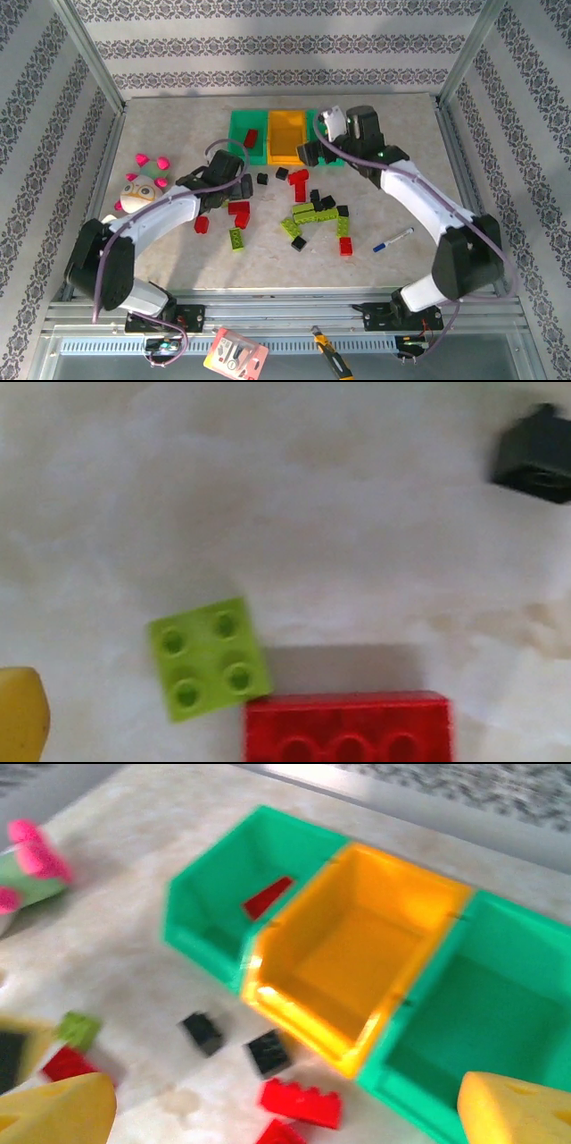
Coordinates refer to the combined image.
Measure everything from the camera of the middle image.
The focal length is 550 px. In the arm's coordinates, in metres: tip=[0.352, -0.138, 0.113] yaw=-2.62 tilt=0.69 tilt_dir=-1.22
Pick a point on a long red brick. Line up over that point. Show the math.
Long red brick: pixel (346, 754)
Where the gripper would land: (275, 663)
Offset right in the image ≈ 0.021 m
Offset up in the image ≈ -0.026 m
Image right, in the arm's axes = (cos(yaw), sin(yaw)) = (cos(-2.62), sin(-2.62)) = (-0.867, -0.498)
Image up, in the arm's axes = (-sin(yaw), cos(yaw)) = (0.498, -0.867)
Move = offset right × image right + offset up × image up = 0.021 × (-0.867, -0.498) + (-0.026) × (0.498, -0.867) = (-0.031, 0.012) m
New position = tip + move = (0.352, -0.138) + (-0.031, 0.012) = (0.321, -0.126) m
Length of the move = √((-0.031)² + 0.012²) = 0.033 m
Already lined up (within 0.02 m)? 0.033 ≥ 0.02, so no
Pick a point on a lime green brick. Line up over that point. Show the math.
Lime green brick: pixel (209, 658)
Where the gripper would land: (275, 663)
Offset right in the image ≈ -0.021 m
Offset up in the image ≈ 0.003 m
Image right, in the arm's axes = (cos(yaw), sin(yaw)) = (cos(-2.62), sin(-2.62)) = (-0.867, -0.498)
Image up, in the arm's axes = (-sin(yaw), cos(yaw)) = (0.498, -0.867)
Move = offset right × image right + offset up × image up = -0.021 × (-0.867, -0.498) + 0.003 × (0.498, -0.867) = (0.020, 0.008) m
New position = tip + move = (0.352, -0.138) + (0.020, 0.008) = (0.372, -0.130) m
Length of the move = √(0.020² + 0.008²) = 0.022 m
Already lined up (within 0.02 m)? 0.022 ≥ 0.02, so no
